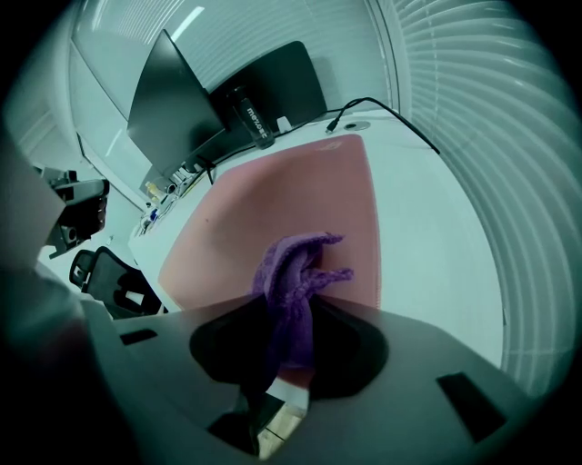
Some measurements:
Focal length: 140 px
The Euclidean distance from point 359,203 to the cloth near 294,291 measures 12.6 cm.
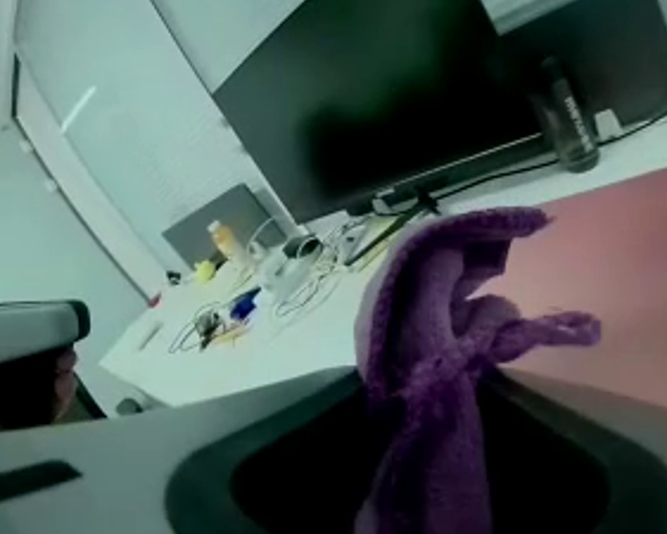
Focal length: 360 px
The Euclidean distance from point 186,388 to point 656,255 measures 90.1 cm.
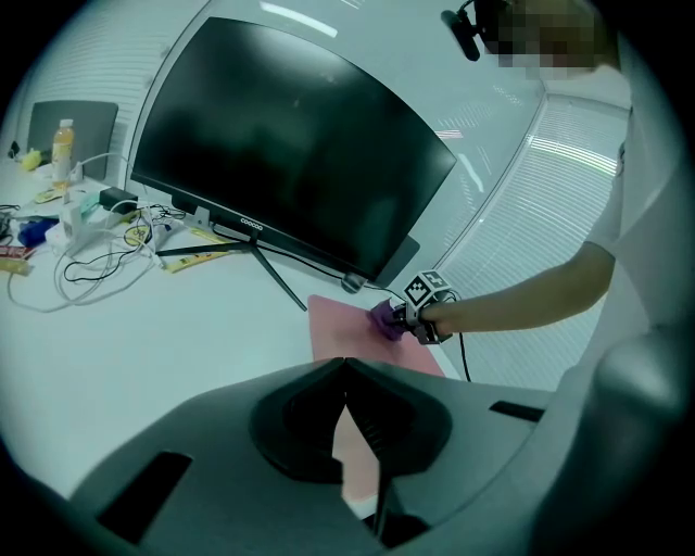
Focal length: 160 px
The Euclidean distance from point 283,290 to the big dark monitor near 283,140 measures 29.7 cm.
